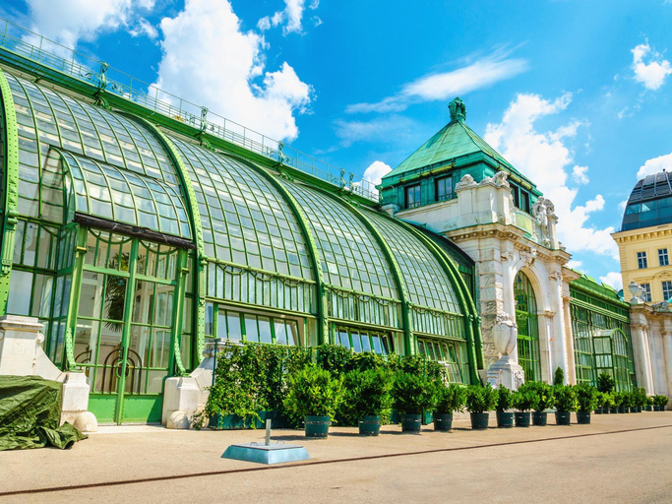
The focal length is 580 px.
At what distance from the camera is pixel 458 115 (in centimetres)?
5345

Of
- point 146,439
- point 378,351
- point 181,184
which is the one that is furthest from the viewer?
point 378,351

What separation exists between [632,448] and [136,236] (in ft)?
55.4

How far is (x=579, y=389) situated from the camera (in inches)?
1180

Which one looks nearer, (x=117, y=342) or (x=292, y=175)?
(x=117, y=342)

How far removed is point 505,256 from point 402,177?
1145 cm

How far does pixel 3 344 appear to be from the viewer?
14379 mm

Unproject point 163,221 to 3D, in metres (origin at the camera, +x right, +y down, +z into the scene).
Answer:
(-6.23, -1.09, 21.00)

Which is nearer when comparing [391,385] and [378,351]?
[391,385]

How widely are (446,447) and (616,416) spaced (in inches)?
1111

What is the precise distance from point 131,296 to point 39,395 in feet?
19.3

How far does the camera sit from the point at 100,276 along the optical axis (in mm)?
18780

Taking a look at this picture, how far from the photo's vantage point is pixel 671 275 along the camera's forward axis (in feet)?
253

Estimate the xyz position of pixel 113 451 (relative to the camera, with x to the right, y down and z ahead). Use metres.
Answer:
(-4.82, 4.32, 12.58)

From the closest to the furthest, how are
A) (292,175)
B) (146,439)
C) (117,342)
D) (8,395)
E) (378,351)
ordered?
(8,395), (146,439), (117,342), (378,351), (292,175)

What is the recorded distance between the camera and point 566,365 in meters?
45.9

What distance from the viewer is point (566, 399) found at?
91.4 ft

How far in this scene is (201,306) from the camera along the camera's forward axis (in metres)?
21.2

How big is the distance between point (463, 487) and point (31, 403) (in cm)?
936

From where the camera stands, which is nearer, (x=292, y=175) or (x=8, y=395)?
(x=8, y=395)

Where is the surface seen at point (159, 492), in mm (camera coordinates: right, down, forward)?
(-2527, 3452, 8333)

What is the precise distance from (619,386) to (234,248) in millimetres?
46306

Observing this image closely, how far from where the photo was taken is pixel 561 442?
19016mm
